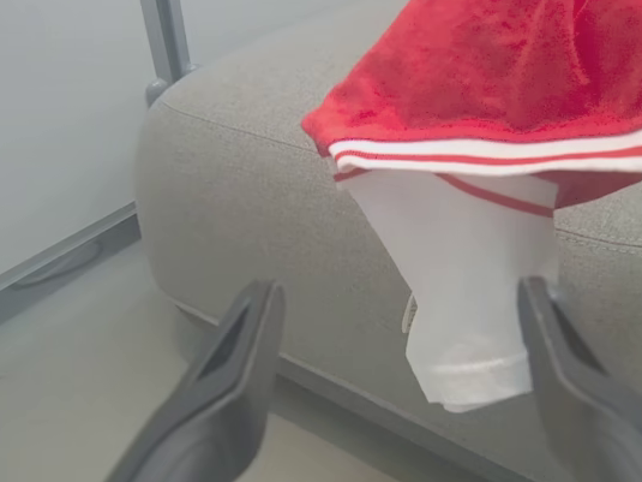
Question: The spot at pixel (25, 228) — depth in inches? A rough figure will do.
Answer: Close to 31 inches.

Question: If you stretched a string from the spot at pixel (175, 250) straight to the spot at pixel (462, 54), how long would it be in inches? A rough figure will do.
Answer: About 18 inches.

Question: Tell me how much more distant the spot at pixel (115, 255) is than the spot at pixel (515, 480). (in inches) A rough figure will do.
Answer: 16 inches.

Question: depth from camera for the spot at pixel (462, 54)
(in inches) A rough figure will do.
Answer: That's 7 inches.

